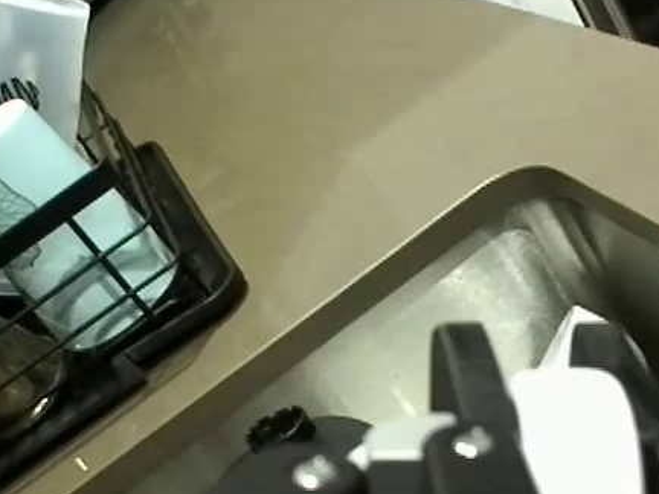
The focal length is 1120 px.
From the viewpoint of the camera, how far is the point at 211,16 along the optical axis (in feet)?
4.833

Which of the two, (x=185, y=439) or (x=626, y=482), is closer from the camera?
(x=626, y=482)

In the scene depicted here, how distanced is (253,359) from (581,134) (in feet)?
0.742

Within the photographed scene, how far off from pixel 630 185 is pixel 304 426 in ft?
0.678

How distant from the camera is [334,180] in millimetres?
786

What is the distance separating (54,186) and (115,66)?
0.916 m

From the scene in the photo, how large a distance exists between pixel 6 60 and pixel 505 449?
73.7 cm

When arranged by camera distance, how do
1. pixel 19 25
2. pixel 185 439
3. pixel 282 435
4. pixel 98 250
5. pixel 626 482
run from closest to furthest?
pixel 626 482 → pixel 282 435 → pixel 185 439 → pixel 98 250 → pixel 19 25

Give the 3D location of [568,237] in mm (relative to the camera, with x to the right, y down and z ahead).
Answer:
(141, -6, 659)

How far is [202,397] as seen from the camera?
642 mm

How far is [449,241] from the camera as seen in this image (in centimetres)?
66.5

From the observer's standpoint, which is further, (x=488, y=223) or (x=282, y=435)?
(x=488, y=223)

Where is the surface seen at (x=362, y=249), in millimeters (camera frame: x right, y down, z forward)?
(20, 2, 677)

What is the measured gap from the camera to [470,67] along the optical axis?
80.9 cm

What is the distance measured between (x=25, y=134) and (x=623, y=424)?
1.962 feet

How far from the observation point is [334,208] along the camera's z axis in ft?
2.454

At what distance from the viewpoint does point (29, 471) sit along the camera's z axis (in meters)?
0.687

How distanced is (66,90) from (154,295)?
0.184 meters

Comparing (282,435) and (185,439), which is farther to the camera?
(185,439)

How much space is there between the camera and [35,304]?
0.711 meters

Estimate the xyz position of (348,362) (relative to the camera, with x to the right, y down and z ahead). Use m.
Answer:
(0.011, 0.069, 0.668)

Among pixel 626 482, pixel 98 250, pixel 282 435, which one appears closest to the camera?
pixel 626 482

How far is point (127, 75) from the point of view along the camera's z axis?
1.478m
